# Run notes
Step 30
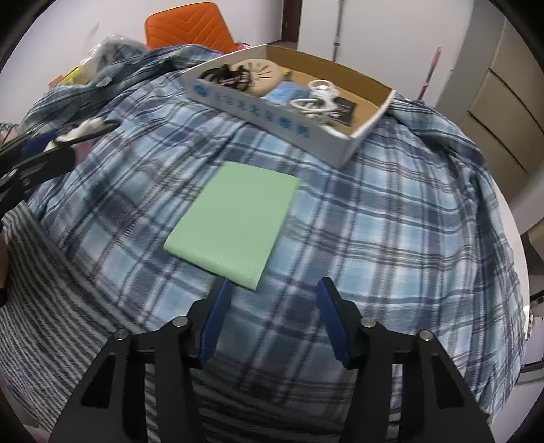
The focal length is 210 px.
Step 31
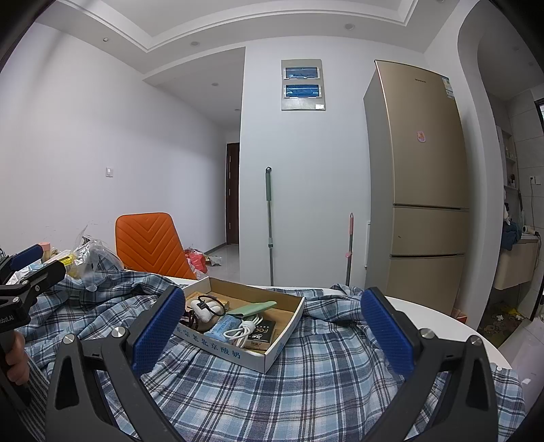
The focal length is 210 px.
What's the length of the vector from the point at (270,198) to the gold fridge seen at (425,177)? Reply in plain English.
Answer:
roughly 1022 millimetres
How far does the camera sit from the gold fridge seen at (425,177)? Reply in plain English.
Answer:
I'd say 809 millimetres.
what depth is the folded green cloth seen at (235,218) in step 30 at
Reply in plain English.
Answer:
Roughly 144 millimetres.
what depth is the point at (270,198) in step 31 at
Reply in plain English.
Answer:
Estimated at 1479 millimetres.
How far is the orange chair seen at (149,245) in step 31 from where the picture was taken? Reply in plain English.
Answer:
940 millimetres.
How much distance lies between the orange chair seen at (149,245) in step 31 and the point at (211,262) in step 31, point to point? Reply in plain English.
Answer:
Just about 2220 millimetres.
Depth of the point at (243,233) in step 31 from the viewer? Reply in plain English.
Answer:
The depth is 1556 millimetres.
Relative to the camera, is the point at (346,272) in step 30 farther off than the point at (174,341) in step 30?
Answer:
Yes
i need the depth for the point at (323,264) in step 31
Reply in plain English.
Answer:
Roughly 1467 millimetres from the viewpoint.
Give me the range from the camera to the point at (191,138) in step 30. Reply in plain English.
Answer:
Close to 188 millimetres.
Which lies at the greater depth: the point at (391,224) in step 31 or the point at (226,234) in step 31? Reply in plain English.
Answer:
Probably the point at (226,234) in step 31.
